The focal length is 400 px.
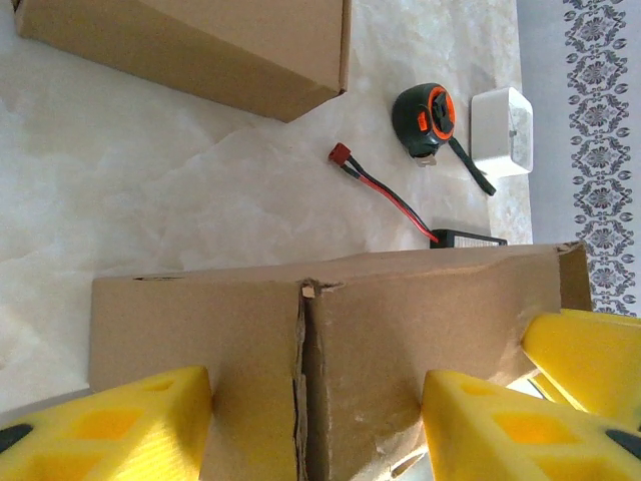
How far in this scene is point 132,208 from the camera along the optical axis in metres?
0.196

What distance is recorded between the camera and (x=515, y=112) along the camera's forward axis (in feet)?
1.457

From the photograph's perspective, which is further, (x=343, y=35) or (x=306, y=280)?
(x=343, y=35)

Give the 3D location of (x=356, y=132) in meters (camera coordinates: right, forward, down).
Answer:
(0.033, 0.311, -0.088)

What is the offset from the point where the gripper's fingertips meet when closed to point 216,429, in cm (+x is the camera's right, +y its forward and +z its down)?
(-2.5, 0.3, 1.1)

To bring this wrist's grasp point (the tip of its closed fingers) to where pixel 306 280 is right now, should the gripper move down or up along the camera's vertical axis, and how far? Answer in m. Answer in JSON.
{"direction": "up", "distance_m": 0.027}

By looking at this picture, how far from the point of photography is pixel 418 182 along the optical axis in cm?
37.1

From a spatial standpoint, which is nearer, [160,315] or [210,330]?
[210,330]

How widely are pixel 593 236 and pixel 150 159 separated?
2.083 feet

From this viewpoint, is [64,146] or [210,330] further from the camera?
[64,146]

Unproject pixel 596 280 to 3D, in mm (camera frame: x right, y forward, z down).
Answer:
(429, 591, 55)

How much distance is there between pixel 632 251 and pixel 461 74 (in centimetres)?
37.3

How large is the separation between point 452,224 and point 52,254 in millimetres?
356

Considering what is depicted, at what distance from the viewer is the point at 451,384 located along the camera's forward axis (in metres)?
0.081

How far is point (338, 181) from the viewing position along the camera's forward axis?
11.70 inches

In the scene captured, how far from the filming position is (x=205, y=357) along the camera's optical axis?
103mm

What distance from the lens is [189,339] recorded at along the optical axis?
11.0 cm

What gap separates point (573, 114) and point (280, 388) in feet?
2.218

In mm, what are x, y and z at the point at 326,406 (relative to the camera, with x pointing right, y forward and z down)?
(2, 76, 31)

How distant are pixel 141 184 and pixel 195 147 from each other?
3.8 cm

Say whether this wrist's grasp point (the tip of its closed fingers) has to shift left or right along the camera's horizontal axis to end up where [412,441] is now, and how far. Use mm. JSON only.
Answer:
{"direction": "right", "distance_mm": 23}

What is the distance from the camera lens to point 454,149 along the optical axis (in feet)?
1.364

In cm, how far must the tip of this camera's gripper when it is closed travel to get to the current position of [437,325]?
3.5

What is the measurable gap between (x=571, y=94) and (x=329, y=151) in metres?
0.497

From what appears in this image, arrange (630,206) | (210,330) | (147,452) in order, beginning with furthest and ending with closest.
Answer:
1. (630,206)
2. (210,330)
3. (147,452)

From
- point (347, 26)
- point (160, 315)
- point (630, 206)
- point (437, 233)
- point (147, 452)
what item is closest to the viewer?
point (147, 452)

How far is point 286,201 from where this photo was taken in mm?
264
